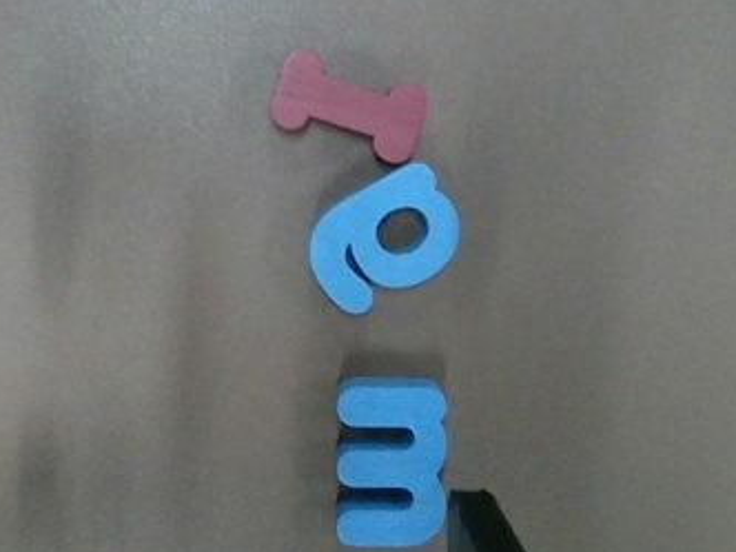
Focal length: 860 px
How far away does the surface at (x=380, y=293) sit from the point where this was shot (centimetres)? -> 19.8 centimetres
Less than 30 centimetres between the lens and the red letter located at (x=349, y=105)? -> yes
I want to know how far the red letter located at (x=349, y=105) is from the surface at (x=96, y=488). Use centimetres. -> 10.5 centimetres
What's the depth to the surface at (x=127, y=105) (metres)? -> 0.184 metres
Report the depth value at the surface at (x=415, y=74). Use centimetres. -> 19.0 centimetres
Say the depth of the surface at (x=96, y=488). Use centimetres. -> 19.8 centimetres
